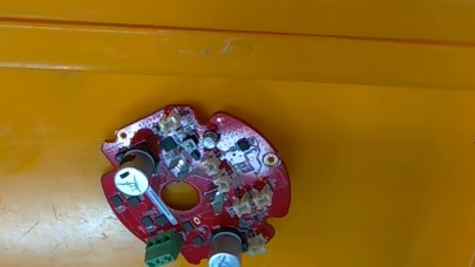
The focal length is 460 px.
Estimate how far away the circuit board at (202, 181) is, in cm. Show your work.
Real size ~ 8.9 cm
Opposite edges: (106, 197), (283, 168)
Size in pixels = sqrt((283 - 106)**2 + (197 - 168)**2) = 179 px
Depth = focal length * real size / size in pixels = 460 * 8.9 / 179 = 22.9 cm
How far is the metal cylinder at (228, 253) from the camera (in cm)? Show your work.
Real size ~ 1.5 cm
Opposite edges: (210, 252), (241, 255)
Size in pixels = sqrt((241 - 210)**2 + (255 - 252)**2) = 31 px
Depth = focal length * real size / size in pixels = 460 * 1.5 / 31 = 22.3 cm
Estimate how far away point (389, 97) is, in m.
0.22
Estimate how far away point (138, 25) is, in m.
0.14
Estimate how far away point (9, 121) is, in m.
0.22
